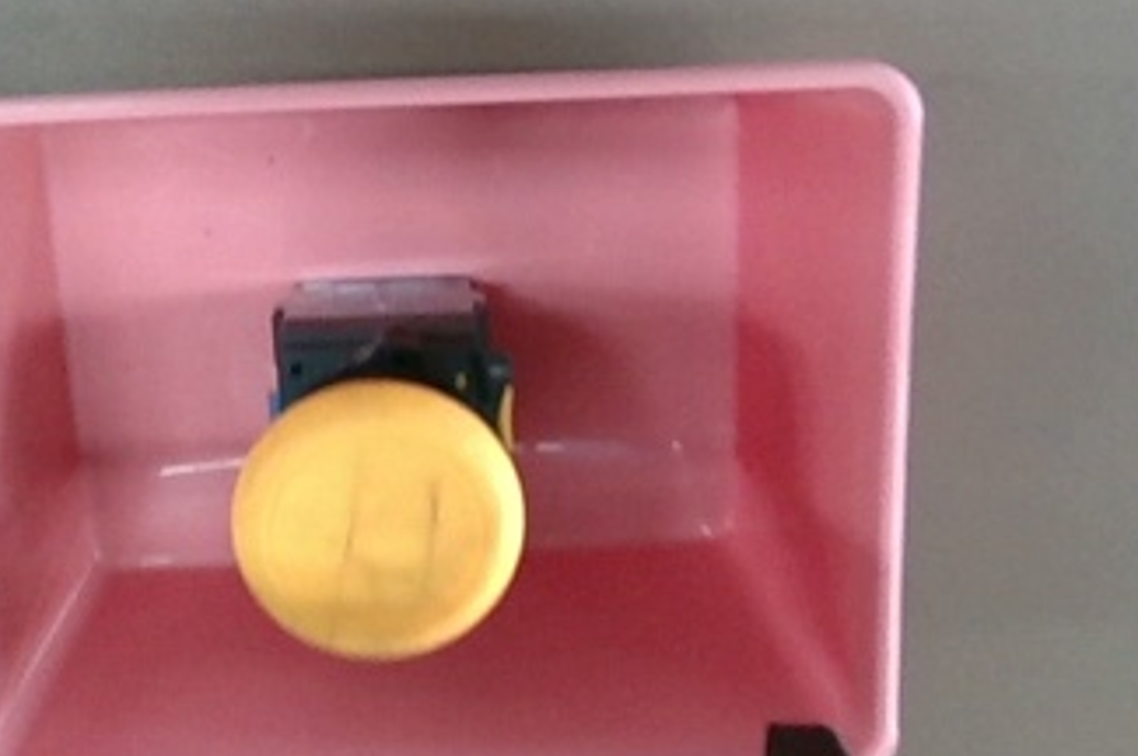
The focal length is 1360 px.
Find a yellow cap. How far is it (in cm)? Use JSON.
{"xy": [376, 502], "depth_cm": 18.0}
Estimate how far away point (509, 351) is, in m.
0.260
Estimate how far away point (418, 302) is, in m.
0.237
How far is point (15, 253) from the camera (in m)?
0.230
